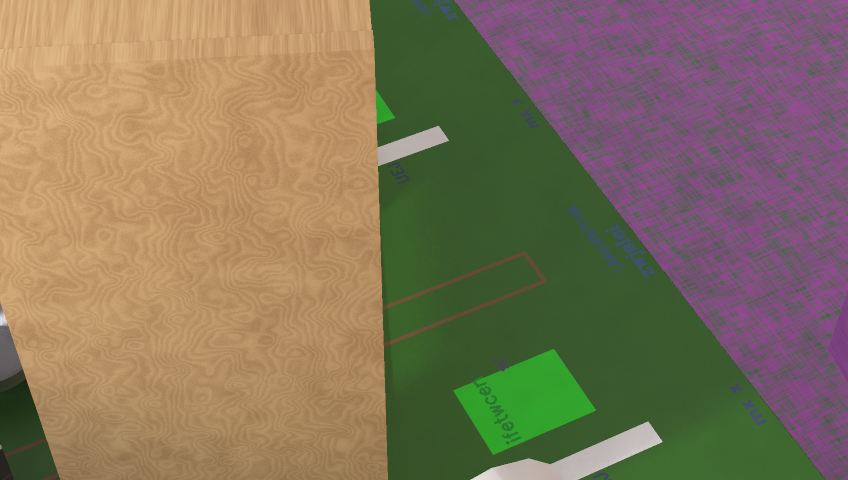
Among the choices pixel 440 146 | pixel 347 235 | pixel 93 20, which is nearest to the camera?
pixel 93 20

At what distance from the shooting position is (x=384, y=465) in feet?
3.272

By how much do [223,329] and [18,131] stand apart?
0.186m

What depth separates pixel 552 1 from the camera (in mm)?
2761

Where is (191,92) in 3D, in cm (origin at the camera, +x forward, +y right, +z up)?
(73.3, -11.1, 7.0)

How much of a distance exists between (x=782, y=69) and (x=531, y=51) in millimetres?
433

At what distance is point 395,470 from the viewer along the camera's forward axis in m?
1.168

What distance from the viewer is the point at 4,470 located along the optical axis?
1.059m

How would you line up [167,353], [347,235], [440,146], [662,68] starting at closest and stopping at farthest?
[347,235]
[167,353]
[440,146]
[662,68]

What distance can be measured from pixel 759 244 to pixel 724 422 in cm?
123.4

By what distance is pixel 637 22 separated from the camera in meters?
2.724

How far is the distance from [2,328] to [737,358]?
1284 millimetres

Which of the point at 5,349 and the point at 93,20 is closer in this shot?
the point at 93,20

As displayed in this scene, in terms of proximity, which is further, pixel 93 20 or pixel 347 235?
pixel 347 235

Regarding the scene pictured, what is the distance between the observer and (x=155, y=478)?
988 millimetres

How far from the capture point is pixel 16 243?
2.644ft

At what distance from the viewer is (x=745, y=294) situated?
232.5 centimetres

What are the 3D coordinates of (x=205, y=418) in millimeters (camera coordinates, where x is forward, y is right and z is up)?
(941, -134, -109)

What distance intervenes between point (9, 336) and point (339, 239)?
0.519 m

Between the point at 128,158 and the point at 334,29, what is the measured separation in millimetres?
125

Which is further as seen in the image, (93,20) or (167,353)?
(167,353)

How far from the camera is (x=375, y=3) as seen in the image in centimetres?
151.7

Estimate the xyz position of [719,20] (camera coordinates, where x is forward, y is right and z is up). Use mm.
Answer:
(2728, 525, 390)
